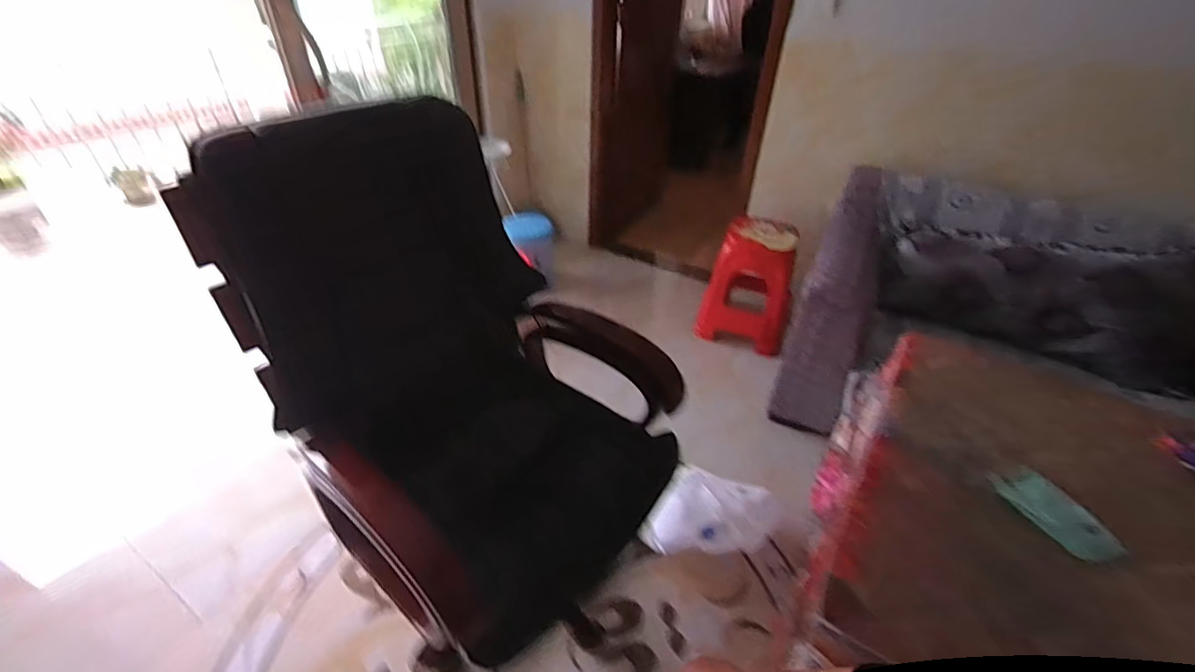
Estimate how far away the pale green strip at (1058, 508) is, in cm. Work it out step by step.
Edge pixels: (1006, 473), (1114, 560)
True size ~ 24.4 cm
Apparent size = sqrt((1114 - 1006)**2 + (560 - 473)**2) = 139 px
Focal length ~ 500 px
Distance from the camera = focal length * true size / apparent size = 500 * 24.4 / 139 = 87.8 cm
